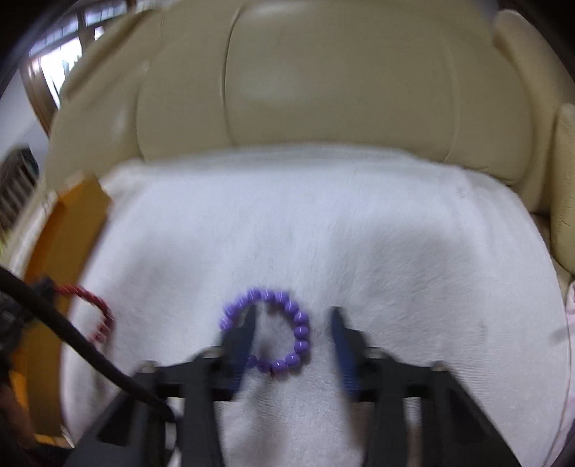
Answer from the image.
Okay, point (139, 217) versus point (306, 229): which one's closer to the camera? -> point (306, 229)
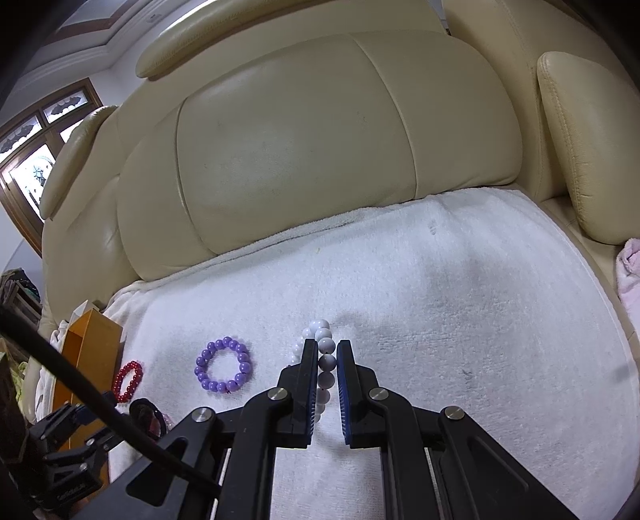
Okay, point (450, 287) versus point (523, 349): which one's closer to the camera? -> point (523, 349)
